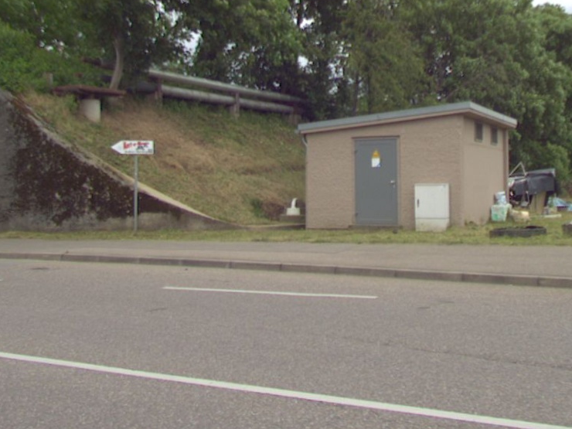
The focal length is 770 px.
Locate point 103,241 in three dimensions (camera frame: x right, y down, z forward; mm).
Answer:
(-4483, 631, 19092)

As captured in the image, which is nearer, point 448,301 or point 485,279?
point 448,301

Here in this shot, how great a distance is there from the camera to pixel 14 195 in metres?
19.9

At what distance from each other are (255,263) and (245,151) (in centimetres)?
1520

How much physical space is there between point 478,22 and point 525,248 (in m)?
33.9

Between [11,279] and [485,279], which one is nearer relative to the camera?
[485,279]

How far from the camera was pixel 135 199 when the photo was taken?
18.6m

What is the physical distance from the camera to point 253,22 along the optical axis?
24.0 m

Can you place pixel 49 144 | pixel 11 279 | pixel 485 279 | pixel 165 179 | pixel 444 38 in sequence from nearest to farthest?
1. pixel 485 279
2. pixel 11 279
3. pixel 49 144
4. pixel 165 179
5. pixel 444 38

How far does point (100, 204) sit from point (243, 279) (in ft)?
28.4

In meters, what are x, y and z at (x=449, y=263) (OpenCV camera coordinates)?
(2.46, 0.72, 11.63)

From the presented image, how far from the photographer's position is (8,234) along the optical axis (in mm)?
19898

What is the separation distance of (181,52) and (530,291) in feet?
58.0

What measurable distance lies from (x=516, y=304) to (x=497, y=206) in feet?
48.3

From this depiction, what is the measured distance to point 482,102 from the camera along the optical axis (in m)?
43.2

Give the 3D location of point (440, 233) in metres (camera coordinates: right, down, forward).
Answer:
(3.79, 0.43, 18.85)

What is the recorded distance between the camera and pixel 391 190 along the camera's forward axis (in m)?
19.7

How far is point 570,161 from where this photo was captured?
64218mm

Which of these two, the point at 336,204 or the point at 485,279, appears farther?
the point at 336,204

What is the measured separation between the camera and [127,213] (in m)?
19.6

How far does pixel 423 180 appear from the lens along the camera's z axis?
19.3 m

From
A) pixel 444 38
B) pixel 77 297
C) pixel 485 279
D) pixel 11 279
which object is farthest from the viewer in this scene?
pixel 444 38

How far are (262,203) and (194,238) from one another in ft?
14.1
